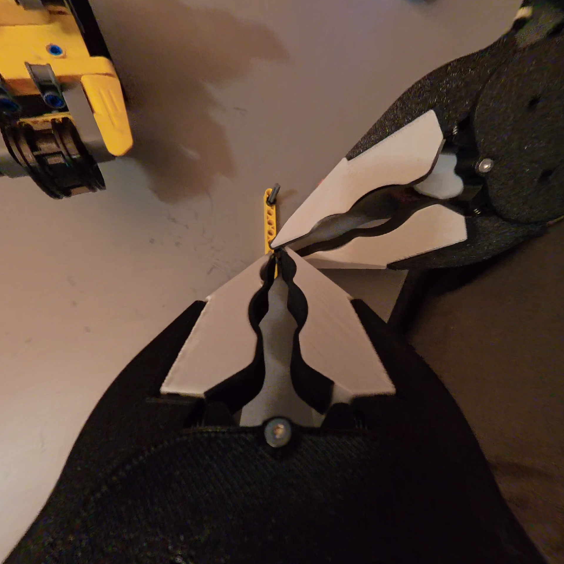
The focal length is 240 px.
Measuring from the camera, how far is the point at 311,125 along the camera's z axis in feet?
0.70

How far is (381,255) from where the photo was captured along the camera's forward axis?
13.5 centimetres

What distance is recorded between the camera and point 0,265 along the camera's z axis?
145 mm

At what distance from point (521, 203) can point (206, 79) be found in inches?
9.19

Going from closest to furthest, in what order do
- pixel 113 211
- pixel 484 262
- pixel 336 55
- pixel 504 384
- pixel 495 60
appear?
pixel 495 60, pixel 504 384, pixel 113 211, pixel 484 262, pixel 336 55

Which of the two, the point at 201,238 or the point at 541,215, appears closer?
the point at 541,215

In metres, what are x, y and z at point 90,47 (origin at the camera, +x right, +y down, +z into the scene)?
(-0.110, -0.135, 0.136)

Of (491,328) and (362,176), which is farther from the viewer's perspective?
(491,328)

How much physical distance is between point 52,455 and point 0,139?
0.16 metres

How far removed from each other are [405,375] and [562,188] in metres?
0.12

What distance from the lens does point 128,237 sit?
0.539 ft

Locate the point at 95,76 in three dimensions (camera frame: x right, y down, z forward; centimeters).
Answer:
(-8.3, -9.2, 10.6)

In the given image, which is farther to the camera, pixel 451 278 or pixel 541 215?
pixel 451 278

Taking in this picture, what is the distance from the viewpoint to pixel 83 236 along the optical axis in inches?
6.22

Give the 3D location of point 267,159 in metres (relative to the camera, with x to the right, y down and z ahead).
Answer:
(-0.012, -0.102, 0.198)

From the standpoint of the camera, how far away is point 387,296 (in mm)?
202

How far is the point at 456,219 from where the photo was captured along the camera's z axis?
4.78 inches

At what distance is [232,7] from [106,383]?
1.061 ft

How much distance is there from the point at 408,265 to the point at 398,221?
0.03 metres

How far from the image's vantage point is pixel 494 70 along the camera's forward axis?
96 mm

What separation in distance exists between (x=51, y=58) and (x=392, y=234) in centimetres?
17.6

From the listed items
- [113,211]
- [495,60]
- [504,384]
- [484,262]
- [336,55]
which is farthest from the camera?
[336,55]

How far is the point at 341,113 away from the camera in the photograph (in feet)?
0.73
